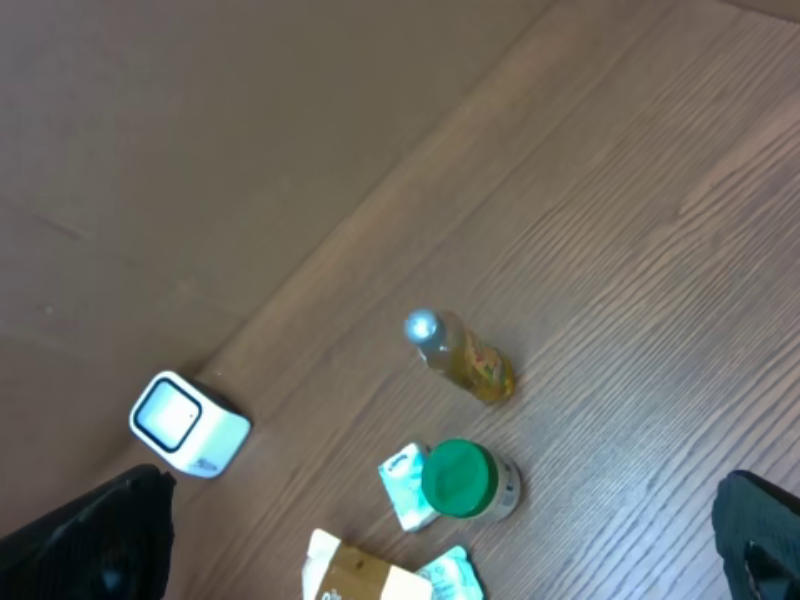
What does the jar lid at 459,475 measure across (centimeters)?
approximately 6.9 centimeters

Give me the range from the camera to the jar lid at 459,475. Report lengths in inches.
approximately 18.5 inches

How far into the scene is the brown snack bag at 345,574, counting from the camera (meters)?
approximately 0.500 meters

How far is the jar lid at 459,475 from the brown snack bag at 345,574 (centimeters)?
approximately 15.0 centimeters

